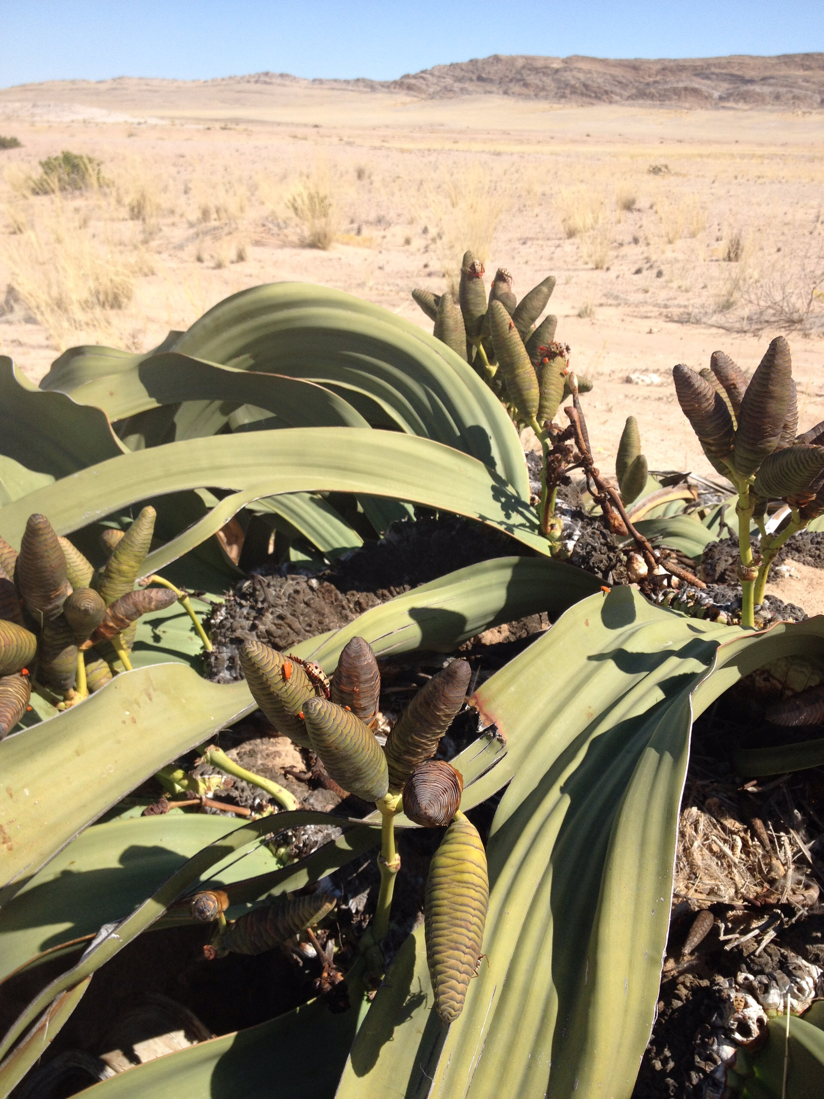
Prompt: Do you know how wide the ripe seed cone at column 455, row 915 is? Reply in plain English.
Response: The true width of the ripe seed cone at column 455, row 915 is 2.0 centimetres.

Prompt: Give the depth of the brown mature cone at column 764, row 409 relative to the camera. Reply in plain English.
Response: Along the camera's viewing axis, the brown mature cone at column 764, row 409 is 42.8 centimetres out.

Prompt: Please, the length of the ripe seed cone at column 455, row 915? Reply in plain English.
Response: Tip to tip, the ripe seed cone at column 455, row 915 measures about 6.7 centimetres.

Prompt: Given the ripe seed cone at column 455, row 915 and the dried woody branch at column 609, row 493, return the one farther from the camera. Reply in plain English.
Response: Of the ripe seed cone at column 455, row 915 and the dried woody branch at column 609, row 493, the one sitting further away is the dried woody branch.

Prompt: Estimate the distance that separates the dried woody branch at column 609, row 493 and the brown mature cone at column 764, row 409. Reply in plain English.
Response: The segment joining the dried woody branch at column 609, row 493 and the brown mature cone at column 764, row 409 has a length of 13.2 centimetres.

